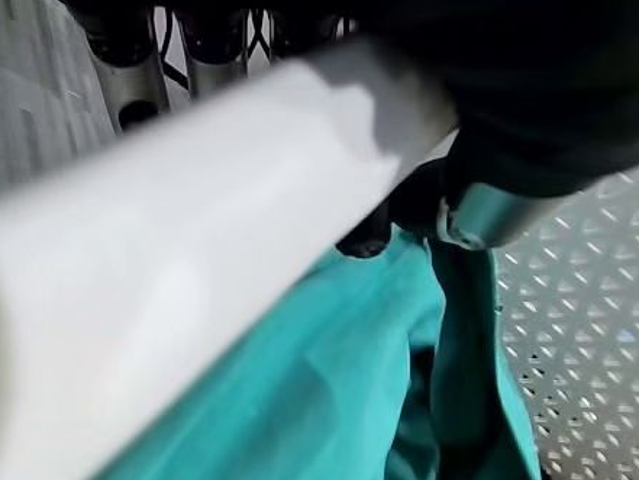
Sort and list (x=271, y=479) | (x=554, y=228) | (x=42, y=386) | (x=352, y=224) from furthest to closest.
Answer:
(x=554, y=228) > (x=271, y=479) > (x=352, y=224) > (x=42, y=386)

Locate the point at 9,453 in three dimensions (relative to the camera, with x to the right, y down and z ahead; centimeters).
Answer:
(-3.0, 2.1, 4.2)

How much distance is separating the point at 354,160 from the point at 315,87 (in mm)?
12

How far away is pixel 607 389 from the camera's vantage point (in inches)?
9.61

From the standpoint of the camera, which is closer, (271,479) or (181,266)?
(181,266)

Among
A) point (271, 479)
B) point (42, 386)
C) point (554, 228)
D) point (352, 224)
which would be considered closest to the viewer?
point (42, 386)

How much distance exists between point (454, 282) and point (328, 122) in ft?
0.482

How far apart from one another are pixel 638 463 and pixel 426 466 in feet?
0.415

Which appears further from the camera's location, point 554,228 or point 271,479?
point 554,228

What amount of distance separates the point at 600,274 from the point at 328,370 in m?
0.156

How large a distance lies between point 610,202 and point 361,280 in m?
0.121

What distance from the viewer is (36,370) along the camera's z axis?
0.042 meters

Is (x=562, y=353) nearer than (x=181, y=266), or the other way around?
(x=181, y=266)

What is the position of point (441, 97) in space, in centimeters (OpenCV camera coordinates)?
(1.9, -2.3, 7.6)

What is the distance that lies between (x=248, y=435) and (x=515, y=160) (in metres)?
0.098

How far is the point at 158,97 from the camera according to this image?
11.1 cm

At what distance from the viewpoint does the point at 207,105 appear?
58 millimetres

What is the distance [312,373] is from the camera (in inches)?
5.37

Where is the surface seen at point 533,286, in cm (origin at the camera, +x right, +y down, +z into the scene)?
(10.8, 2.3, 24.5)

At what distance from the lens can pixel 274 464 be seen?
0.402ft

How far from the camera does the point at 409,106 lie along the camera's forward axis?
2.85 inches

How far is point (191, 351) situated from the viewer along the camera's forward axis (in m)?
0.054

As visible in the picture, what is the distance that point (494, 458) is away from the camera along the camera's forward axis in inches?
7.72
